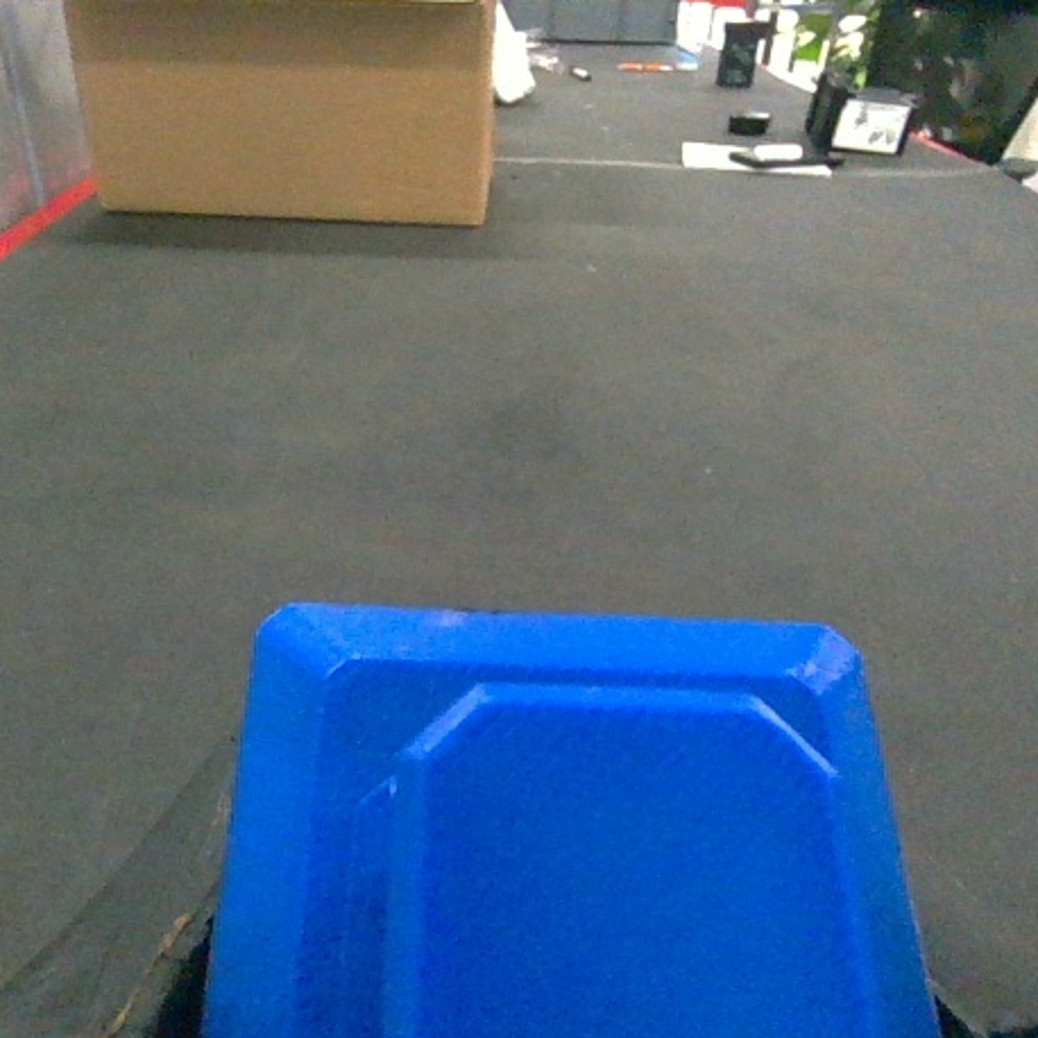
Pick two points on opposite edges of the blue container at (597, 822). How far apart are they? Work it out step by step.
Real span ≈ 4.7 cm
Opposite edges: (232, 822), (891, 822)
Apparent span = 891 - 232 = 659 px
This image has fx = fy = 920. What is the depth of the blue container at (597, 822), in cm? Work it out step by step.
Distance from the camera = focal length · real span / apparent span = 920 · 4.7 / 659 = 6.6 cm
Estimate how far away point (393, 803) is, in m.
0.061
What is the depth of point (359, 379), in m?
0.726
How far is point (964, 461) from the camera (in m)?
0.634
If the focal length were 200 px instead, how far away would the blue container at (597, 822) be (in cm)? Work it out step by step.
Distance from the camera = focal length · real span / apparent span = 200 · 4.7 / 659 = 1.4 cm
